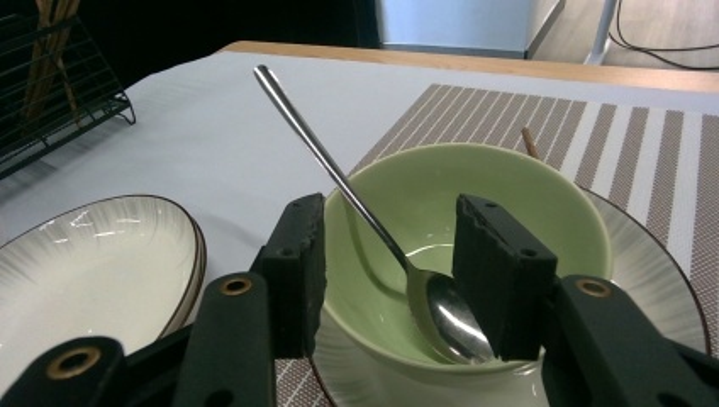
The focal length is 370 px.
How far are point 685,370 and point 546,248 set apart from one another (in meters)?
0.028

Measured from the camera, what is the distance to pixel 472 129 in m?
0.329

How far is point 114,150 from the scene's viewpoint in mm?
430

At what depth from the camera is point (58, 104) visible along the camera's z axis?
0.435 m

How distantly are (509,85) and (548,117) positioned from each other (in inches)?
2.69

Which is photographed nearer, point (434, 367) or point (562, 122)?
point (434, 367)

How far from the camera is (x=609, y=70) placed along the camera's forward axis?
15.42 inches

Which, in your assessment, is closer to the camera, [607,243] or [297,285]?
[297,285]

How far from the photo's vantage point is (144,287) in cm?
24.9

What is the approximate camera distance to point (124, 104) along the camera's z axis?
456 mm

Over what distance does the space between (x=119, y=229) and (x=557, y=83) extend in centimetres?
41.1

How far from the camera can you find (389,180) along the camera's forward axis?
7.99 inches

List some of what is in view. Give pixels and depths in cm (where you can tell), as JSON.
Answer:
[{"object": "white saucer", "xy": [653, 280], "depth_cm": 17.6}, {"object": "chopstick", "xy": [529, 139]}, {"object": "metal spoon", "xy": [445, 314], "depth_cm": 16.2}]

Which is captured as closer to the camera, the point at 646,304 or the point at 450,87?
the point at 646,304

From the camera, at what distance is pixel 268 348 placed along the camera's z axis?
0.054 meters

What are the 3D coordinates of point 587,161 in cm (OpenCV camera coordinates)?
(17.2, -3.0, 27.4)

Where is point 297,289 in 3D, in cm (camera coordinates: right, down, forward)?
(-1.2, 1.7, 7.3)

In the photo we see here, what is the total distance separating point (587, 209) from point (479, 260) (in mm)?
93
